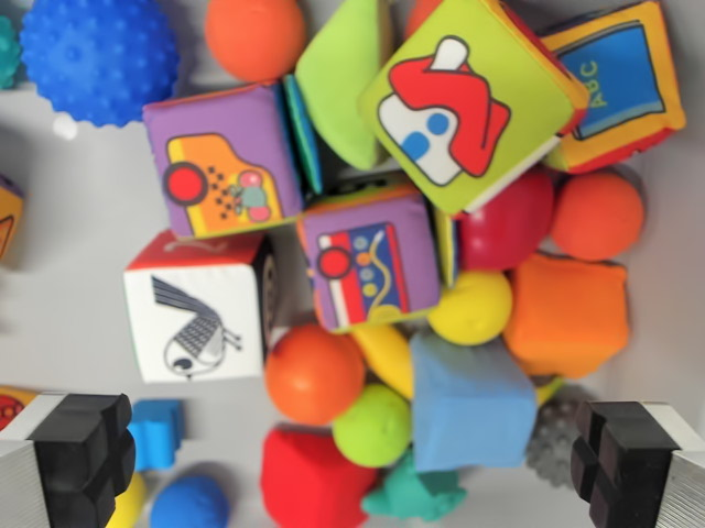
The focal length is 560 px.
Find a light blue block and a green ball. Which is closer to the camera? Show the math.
Light blue block: pixel (472, 402), depth ~ 36.5 cm
Green ball: pixel (372, 425), depth ~ 40.7 cm
Compare the depths: 36.5 < 40.7
Closer to the camera: light blue block
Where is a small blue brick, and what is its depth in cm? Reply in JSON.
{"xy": [158, 433], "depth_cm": 41.7}
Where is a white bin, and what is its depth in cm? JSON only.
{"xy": [77, 221], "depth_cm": 39.9}
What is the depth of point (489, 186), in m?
0.263
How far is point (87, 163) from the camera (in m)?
0.387
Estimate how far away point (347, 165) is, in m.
0.389
